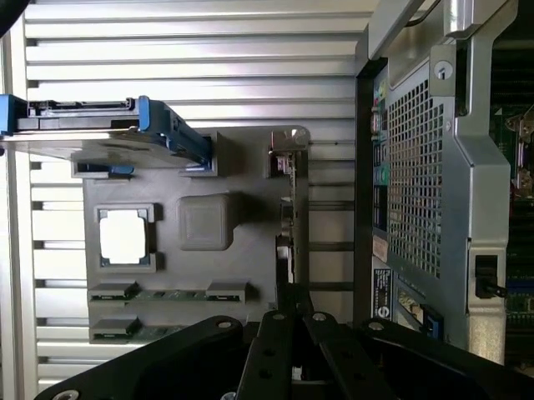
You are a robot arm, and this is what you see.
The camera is 315mm above the table.
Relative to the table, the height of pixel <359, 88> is 17mm.
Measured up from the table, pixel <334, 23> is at 0mm.
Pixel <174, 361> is 230mm above the table.
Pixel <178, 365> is 229mm above the table.
